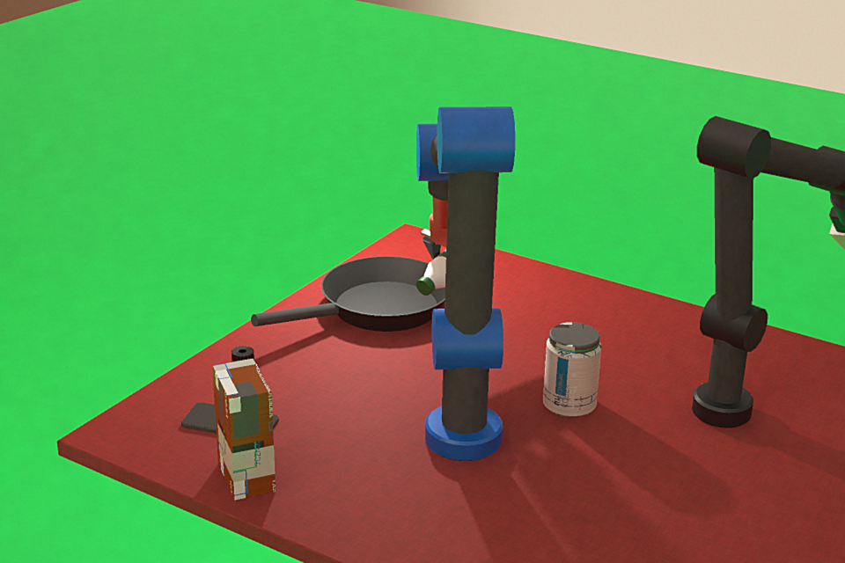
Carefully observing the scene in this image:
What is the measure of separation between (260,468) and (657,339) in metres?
0.81

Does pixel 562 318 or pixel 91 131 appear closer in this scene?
pixel 562 318

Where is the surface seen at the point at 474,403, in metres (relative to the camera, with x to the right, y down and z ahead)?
(0.079, 0.183, 2.042)

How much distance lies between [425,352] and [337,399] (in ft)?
0.70

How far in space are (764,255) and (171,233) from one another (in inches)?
82.42

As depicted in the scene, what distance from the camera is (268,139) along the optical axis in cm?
568.0

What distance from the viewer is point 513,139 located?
1826mm

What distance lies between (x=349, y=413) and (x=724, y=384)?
1.953 feet

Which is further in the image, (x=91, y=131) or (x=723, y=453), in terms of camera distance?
(x=91, y=131)

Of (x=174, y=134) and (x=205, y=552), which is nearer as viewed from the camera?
(x=205, y=552)

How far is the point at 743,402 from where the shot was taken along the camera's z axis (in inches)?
84.93

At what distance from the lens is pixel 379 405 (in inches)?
86.57

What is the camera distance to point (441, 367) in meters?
2.01

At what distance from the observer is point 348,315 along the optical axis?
2.41 metres

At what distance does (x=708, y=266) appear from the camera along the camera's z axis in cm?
466.2

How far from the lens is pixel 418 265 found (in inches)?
101.29

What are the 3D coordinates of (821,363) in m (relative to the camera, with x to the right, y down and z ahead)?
(0.688, 0.142, 2.340)
